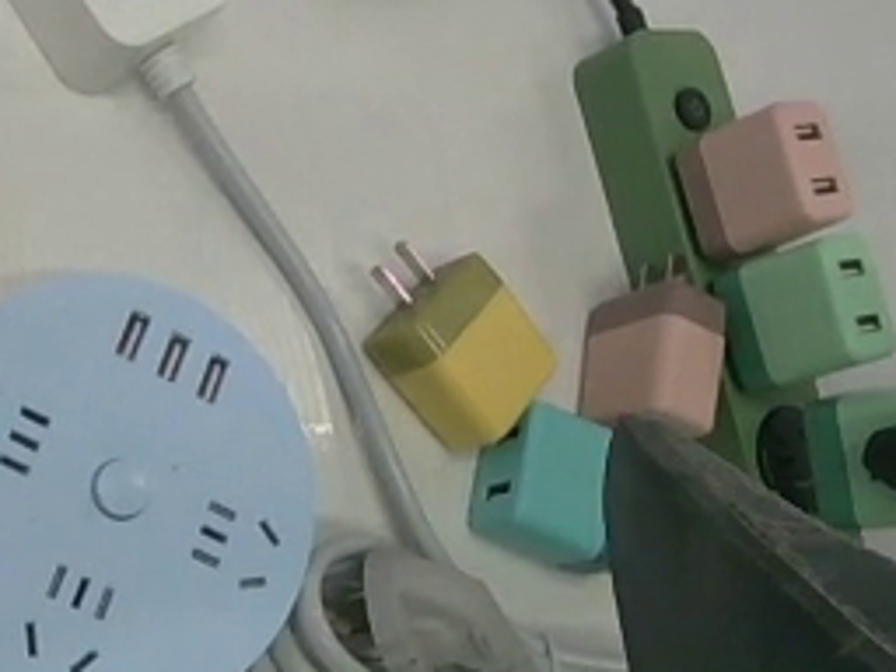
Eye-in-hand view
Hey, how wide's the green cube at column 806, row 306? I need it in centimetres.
The green cube at column 806, row 306: about 4.8 centimetres.
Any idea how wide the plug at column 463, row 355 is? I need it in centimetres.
I'd put it at 6.1 centimetres.
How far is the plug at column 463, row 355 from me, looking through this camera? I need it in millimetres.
The plug at column 463, row 355 sits about 396 millimetres away.
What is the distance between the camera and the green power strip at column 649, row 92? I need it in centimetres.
Approximately 46.7 centimetres.
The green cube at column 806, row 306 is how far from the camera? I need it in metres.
Maybe 0.420 metres.
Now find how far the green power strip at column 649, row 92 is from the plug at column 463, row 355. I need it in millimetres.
I'd say 132 millimetres.
